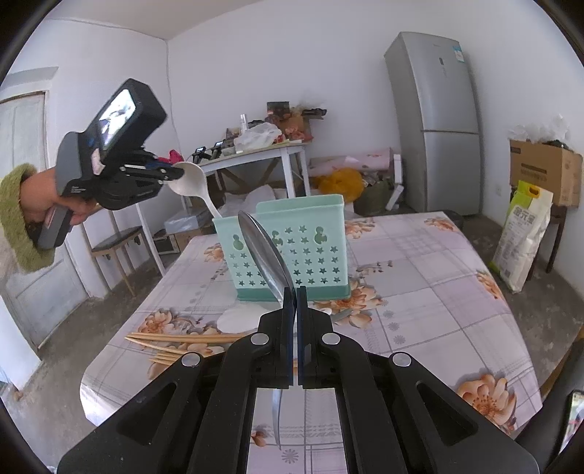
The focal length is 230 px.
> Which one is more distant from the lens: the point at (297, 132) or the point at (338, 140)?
the point at (338, 140)
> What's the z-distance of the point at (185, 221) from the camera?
about 1.37 m
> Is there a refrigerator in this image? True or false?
true
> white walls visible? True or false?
true
